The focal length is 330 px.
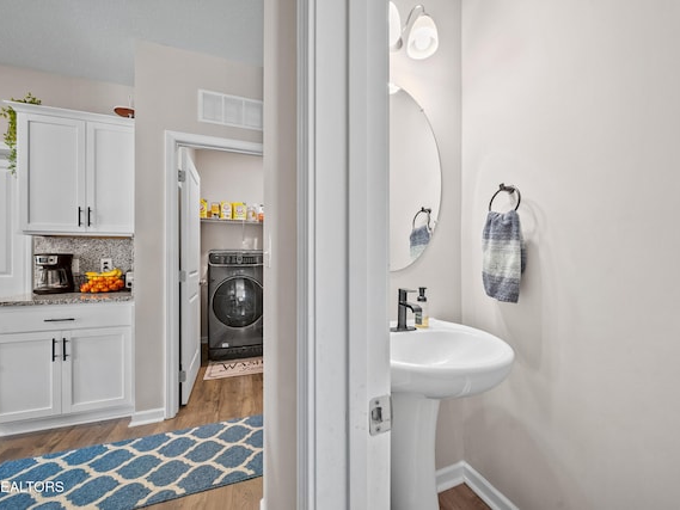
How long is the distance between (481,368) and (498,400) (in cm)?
70

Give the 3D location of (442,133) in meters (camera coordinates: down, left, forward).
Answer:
(-0.59, -0.50, 1.60)

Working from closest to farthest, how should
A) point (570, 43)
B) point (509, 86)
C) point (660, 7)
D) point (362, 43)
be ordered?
point (362, 43) < point (660, 7) < point (570, 43) < point (509, 86)

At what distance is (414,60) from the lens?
151cm

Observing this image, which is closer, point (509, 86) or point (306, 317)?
point (306, 317)

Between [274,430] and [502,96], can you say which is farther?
[502,96]

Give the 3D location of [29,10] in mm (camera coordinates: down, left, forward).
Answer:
(-1646, 2089, 2189)

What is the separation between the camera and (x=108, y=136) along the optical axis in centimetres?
242

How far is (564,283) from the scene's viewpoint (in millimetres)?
1214

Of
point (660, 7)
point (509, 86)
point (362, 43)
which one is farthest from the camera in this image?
point (509, 86)

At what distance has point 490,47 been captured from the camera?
149 cm

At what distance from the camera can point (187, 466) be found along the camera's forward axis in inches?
69.8

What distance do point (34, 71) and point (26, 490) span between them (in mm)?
3192

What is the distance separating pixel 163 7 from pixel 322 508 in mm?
2886

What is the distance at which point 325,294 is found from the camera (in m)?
0.50

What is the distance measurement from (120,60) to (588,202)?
3.43 m

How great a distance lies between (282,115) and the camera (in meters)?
0.82

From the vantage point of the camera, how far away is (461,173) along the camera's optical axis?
64.7 inches

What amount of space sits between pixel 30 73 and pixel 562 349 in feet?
14.0

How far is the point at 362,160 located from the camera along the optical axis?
0.52 meters

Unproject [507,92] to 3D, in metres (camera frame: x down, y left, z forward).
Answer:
(-0.70, -0.72, 1.41)

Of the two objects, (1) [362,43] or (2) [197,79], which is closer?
(1) [362,43]

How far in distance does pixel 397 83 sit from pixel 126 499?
7.52 ft
